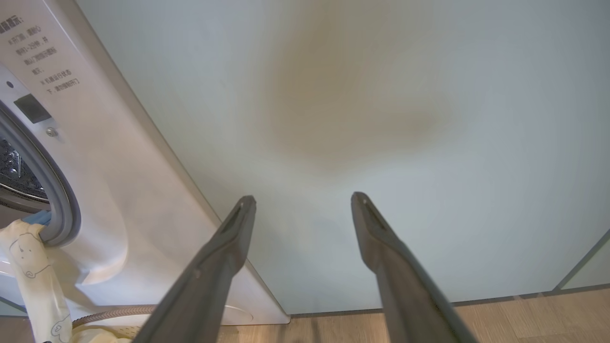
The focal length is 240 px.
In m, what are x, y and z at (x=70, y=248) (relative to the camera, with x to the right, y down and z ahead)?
(-0.345, 0.092, 0.338)

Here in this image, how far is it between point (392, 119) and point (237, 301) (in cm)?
37.1

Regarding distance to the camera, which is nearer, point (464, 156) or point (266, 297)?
point (464, 156)

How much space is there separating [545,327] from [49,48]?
717 mm

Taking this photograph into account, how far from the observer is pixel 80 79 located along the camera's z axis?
5.99 inches

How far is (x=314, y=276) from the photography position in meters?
0.32

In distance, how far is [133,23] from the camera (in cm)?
13.0

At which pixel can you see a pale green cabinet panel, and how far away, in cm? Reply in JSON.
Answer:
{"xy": [381, 118], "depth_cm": 16.3}

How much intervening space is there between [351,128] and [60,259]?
19.16 inches

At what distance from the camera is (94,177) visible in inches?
9.31

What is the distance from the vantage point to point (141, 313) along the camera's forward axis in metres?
0.41

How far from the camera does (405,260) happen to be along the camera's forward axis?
7.3 centimetres

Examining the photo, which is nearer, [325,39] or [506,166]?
[325,39]

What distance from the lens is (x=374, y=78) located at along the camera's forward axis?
0.478 ft

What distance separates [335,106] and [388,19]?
0.06 meters

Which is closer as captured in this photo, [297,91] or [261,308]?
[297,91]

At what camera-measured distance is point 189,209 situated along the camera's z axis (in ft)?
0.77

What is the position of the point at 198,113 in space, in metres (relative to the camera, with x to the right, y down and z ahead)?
(-0.073, -0.053, 0.166)
